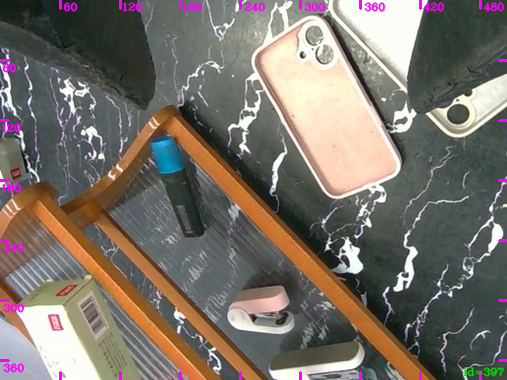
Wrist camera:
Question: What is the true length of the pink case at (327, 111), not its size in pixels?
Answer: 153 mm

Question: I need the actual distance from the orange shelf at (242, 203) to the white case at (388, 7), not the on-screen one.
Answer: 214 mm

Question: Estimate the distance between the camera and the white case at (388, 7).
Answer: 324 mm

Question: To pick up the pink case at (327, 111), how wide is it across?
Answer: 77 mm

